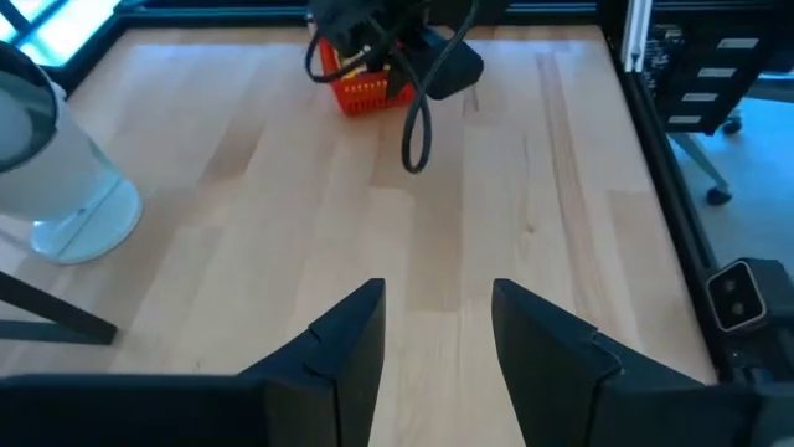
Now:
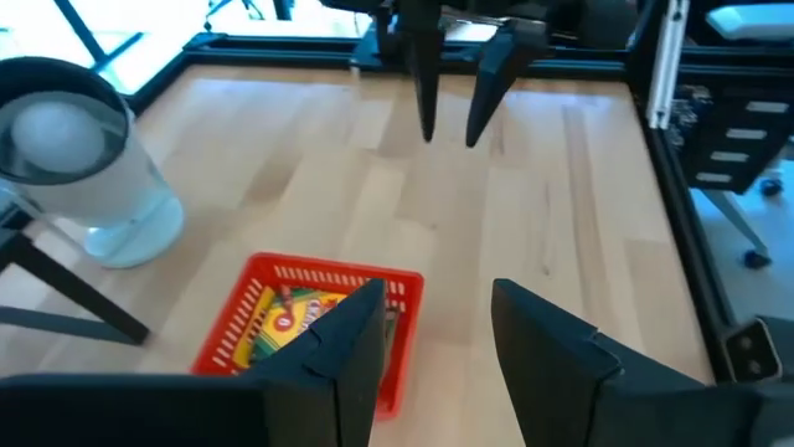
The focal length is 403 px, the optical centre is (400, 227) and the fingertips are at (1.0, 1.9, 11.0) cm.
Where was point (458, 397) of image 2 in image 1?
[449, 373]
